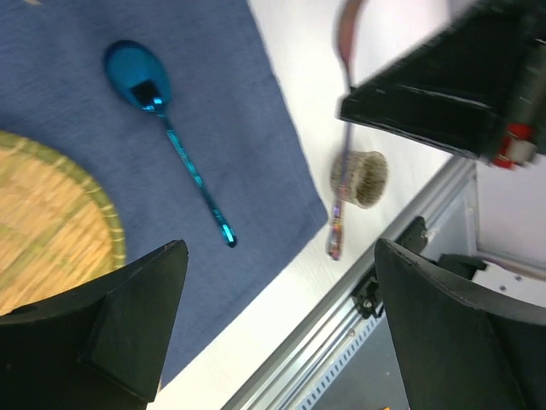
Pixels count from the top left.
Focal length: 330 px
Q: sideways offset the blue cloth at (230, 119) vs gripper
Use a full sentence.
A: Centering the tool tip on the blue cloth at (230, 119) calls for a sideways translation of 4.6 centimetres to the left.
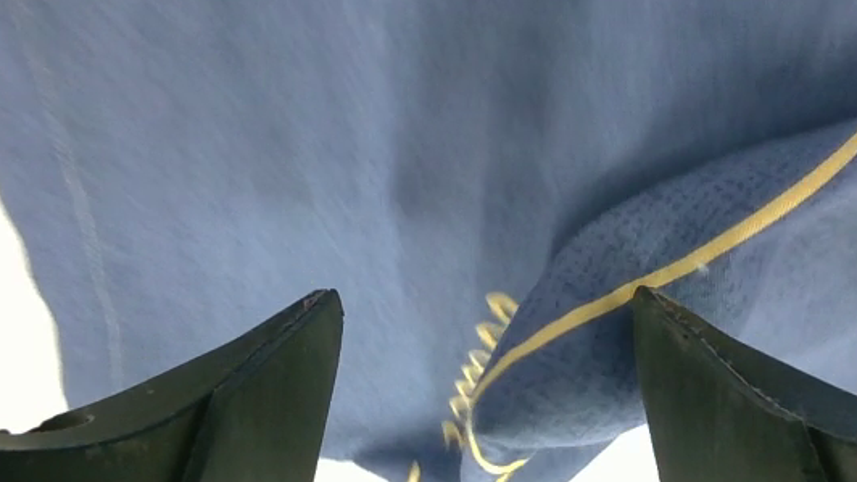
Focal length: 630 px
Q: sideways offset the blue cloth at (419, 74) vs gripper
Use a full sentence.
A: Centering the tool tip on the blue cloth at (419, 74) calls for a sideways translation of 1.5 centimetres to the left.
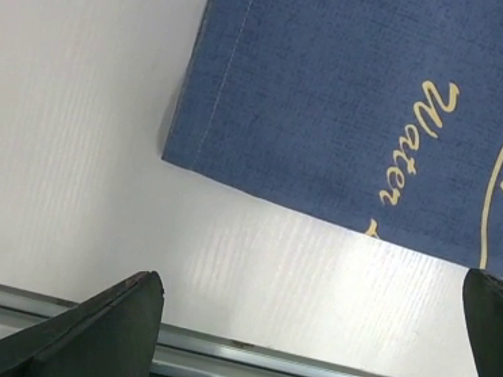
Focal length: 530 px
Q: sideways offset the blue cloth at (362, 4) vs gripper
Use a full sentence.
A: Centering the tool tip on the blue cloth at (362, 4) calls for a sideways translation of 2.9 centimetres to the right.
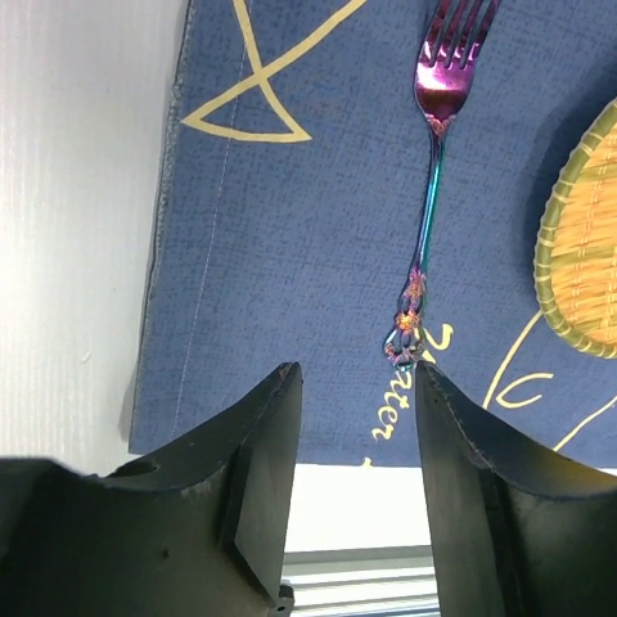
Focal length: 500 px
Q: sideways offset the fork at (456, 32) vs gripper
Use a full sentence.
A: Centering the tool tip on the fork at (456, 32) calls for a sideways translation of 3.9 centimetres to the right.
